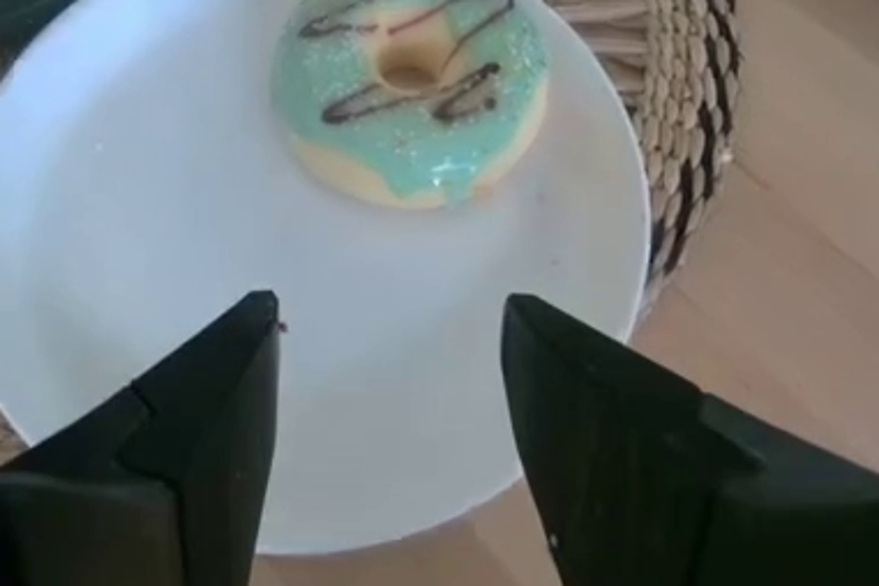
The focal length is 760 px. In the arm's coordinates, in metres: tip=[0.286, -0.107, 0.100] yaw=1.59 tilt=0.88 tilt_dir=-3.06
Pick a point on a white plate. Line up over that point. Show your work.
White plate: at (121, 241)
Where the gripper would land: (398, 466)
Offset right in the image ~ -0.081 m
Offset up in the image ~ 0.068 m
Image right, in the arm's axes = (cos(yaw), sin(yaw)) = (cos(1.59), sin(1.59)) = (-0.019, 1.000)
Image up, in the arm's axes = (-sin(yaw), cos(yaw)) = (-1.000, -0.019)
Move = offset right * image right + offset up * image up = -0.081 * (-0.019, 1.000) + 0.068 * (-1.000, -0.019) = (-0.066, -0.082) m
Goal = tip + move = (0.286, -0.107) + (-0.066, -0.082) = (0.220, -0.189) m
Distance to move = sqrt((-0.066)**2 + (-0.082)**2) = 0.105 m
Lined up before the move (within 0.02 m)? 0.105 >= 0.02, so no
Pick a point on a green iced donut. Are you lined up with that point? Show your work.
Green iced donut: at (411, 74)
Where the gripper would land: (398, 466)
Offset right in the image ~ 0.009 m
Offset up in the image ~ 0.110 m
Image right, in the arm's axes = (cos(yaw), sin(yaw)) = (cos(1.59), sin(1.59)) = (-0.019, 1.000)
Image up, in the arm's axes = (-sin(yaw), cos(yaw)) = (-1.000, -0.019)
Move = offset right * image right + offset up * image up = 0.009 * (-0.019, 1.000) + 0.110 * (-1.000, -0.019) = (-0.110, 0.007) m
Goal = tip + move = (0.286, -0.107) + (-0.110, 0.007) = (0.176, -0.100) m
Distance to move = sqrt((-0.110)**2 + 0.007**2) = 0.110 m
Lined up (within 0.02 m)? 0.110 >= 0.02, so no
